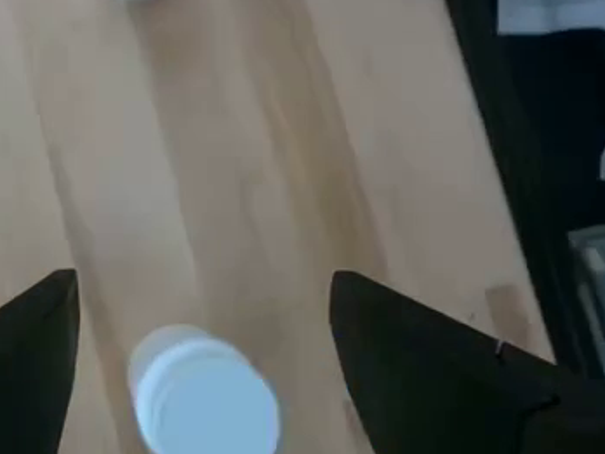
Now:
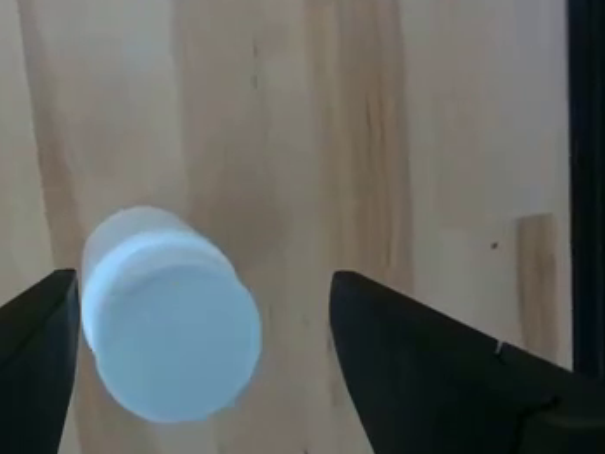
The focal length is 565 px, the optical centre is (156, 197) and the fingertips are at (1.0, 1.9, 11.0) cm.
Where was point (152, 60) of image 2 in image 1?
[160, 207]
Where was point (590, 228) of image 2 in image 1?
[549, 288]
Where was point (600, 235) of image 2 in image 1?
[559, 293]
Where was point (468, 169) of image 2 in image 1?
[433, 254]
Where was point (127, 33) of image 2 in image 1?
[140, 190]
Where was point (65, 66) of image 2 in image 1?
[95, 223]
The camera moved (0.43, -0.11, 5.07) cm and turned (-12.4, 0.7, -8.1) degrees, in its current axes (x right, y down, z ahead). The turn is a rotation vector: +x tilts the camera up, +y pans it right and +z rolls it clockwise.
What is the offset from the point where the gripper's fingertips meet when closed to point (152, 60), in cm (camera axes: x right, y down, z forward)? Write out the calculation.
In image 1: (160, 207)
Lens distortion: small
Corrected for the turn = (160, 207) rotated by (12.4, -0.7, 8.1) degrees = (160, 84)
Parallax in y = 84 - 60 = 24 px
Pixels from centre = 84 - 197 = -113 px
Depth = (focal length * move down - pixels from centre * move ahead) / parallax = (565 * (-0.11) - (-113) * 5.07) / 24 = (-62.15 - (-572.91)) / 24 = 510.76 / 24 = 21.3 cm
Right of the camera = (x - centre x) * depth / focal length = (152 - 156) * 21.3 / 565 = -0.2 cm
Down from the camera = (y - centre y) * depth / focal length = (60 - 197) * 21.3 / 565 = -5.2 cm
Offset = (right, down, depth) - fingertips = (-0.2, -5.2, 21.3) - (1.0, 1.9, 11.0) = (-1.2, -7.1, 10.3) cm
Between the fingers? no
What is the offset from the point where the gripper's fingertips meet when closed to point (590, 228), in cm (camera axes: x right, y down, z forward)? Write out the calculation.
In image 1: (549, 288)
Lens distortion: small
Corrected for the turn = (549, 288) rotated by (12.4, -0.7, 8.1) degrees = (523, 217)
Parallax in x = 523 - 590 = -67 px
Pixels from centre = 523 - 156 = 367 px
Depth = (focal length * move right - pixels from centre * move ahead) / parallax = (565 * 0.43 - 367 * 5.07) / (-67) = (242.95 - 1860.69) / (-67) = -1617.74 / (-67) = 24.1 cm
Right of the camera ~ 18.8 cm
Down from the camera ~ 1.3 cm
Offset = (right, down, depth) - fingertips = (18.8, 1.3, 24.1) - (1.0, 1.9, 11.0) = (17.8, -0.6, 13.1) cm
Between the fingers? no
